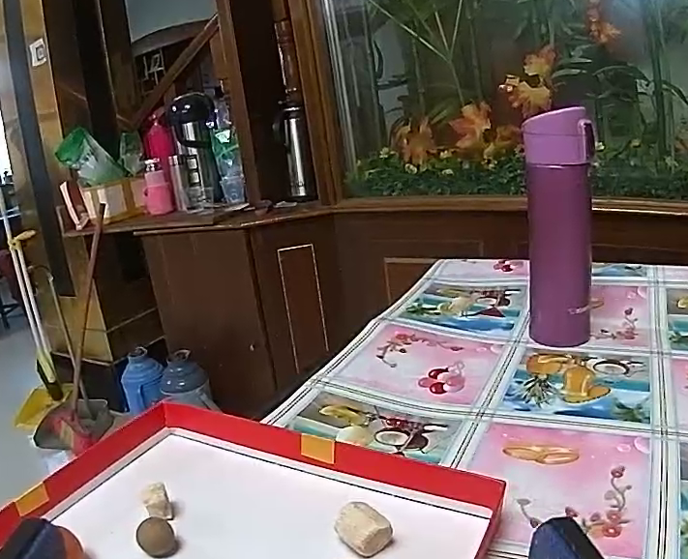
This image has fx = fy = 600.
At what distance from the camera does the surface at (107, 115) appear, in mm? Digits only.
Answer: 2161
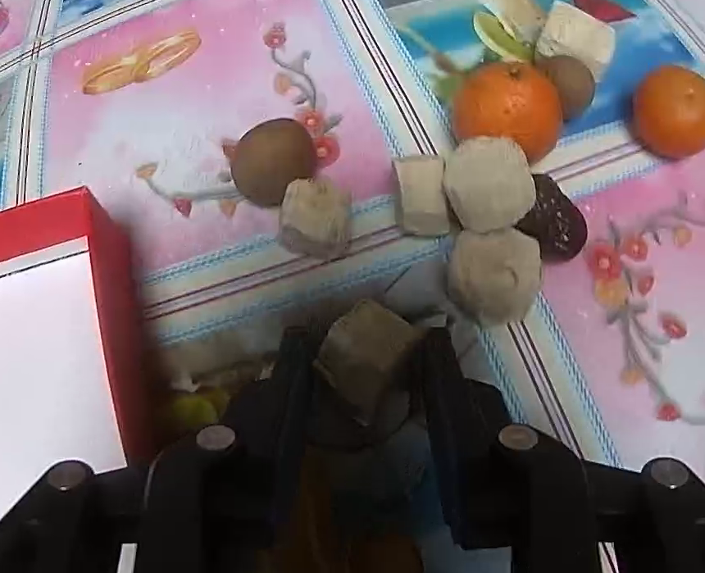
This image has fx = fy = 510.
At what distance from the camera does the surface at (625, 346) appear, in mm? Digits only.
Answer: 129
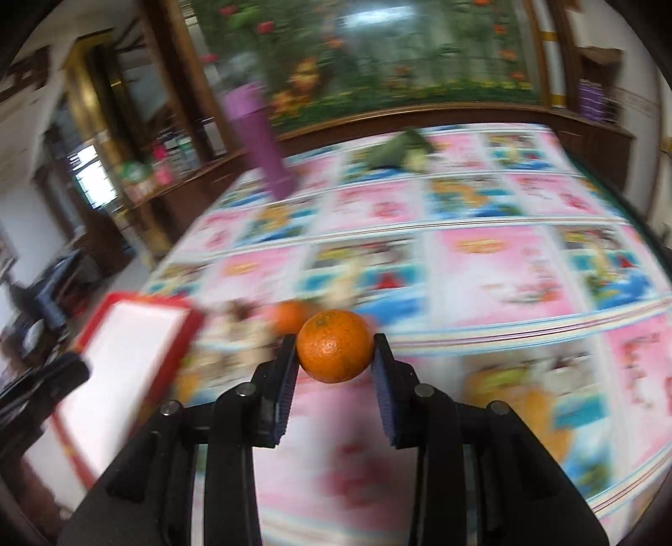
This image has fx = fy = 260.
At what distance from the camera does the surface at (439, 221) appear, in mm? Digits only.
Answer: 283
